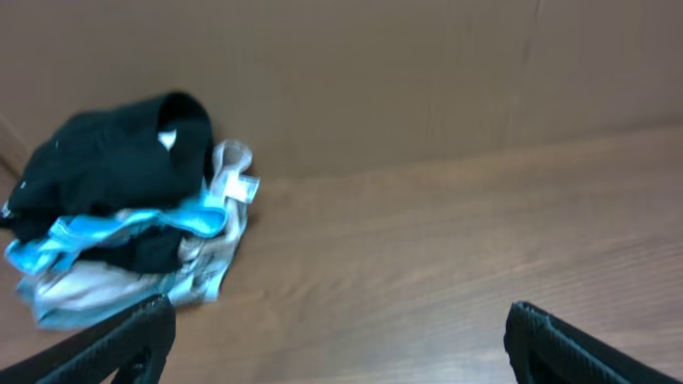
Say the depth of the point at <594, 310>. Estimated at 0.391 metres.
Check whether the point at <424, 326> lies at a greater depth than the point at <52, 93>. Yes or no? no
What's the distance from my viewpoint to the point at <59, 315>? Estimated at 0.442 metres.
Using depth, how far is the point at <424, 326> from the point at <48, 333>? ~0.476 metres
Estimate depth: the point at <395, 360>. Roughly 0.372 metres.
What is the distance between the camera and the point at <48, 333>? The camera is 0.442 metres from the point at <48, 333>.
